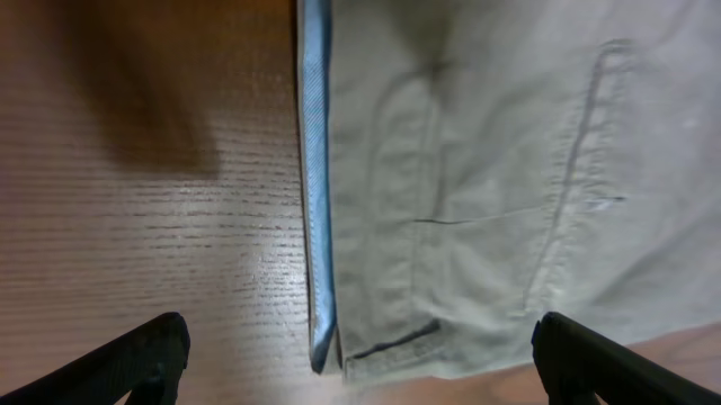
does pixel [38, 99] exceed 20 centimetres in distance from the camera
Nope
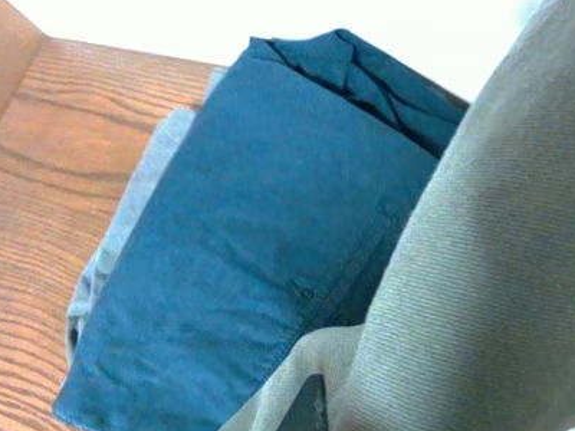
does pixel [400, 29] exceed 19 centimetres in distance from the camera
Yep
